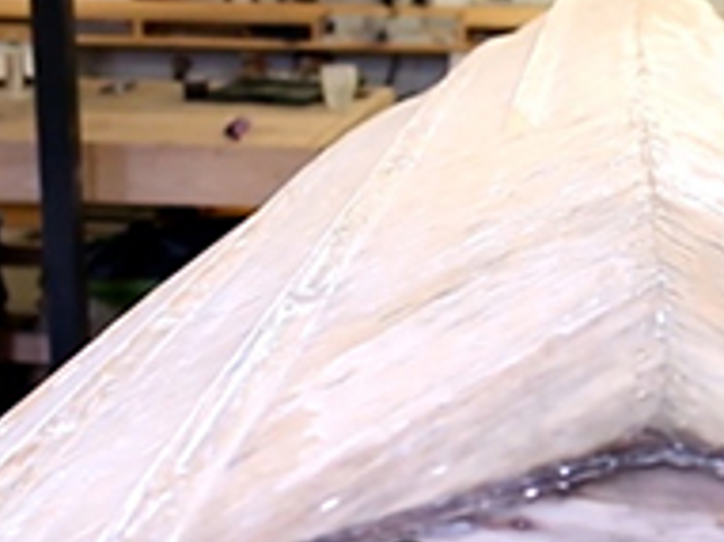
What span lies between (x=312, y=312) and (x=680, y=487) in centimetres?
60

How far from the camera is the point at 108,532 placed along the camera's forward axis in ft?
3.46

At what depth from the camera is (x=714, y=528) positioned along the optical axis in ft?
2.96

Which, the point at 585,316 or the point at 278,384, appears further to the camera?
the point at 278,384

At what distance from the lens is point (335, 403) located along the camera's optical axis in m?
1.11

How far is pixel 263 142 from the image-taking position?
425 cm

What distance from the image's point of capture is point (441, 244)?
1495 mm

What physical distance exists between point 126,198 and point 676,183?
120 inches

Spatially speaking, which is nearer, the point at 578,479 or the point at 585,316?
the point at 578,479

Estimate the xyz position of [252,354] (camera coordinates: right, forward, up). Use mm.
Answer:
(-93, 1394, -73)

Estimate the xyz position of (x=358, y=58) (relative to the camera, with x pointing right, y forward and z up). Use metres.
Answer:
(-0.01, 6.69, 0.92)

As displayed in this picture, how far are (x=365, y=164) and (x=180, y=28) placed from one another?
470 centimetres

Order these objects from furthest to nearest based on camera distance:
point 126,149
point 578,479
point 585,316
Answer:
point 126,149, point 585,316, point 578,479

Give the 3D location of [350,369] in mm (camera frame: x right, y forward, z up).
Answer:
(-6, 1191, -75)

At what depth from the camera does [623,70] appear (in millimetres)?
2150

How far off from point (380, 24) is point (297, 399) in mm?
5419

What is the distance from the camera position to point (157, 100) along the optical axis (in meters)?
5.13

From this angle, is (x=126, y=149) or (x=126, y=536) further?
(x=126, y=149)

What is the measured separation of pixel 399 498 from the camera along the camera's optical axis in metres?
0.92

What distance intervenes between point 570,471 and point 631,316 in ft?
0.57

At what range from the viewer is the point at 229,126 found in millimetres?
4452

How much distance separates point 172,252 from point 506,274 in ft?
12.2

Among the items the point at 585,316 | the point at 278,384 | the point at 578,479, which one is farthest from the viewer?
the point at 278,384
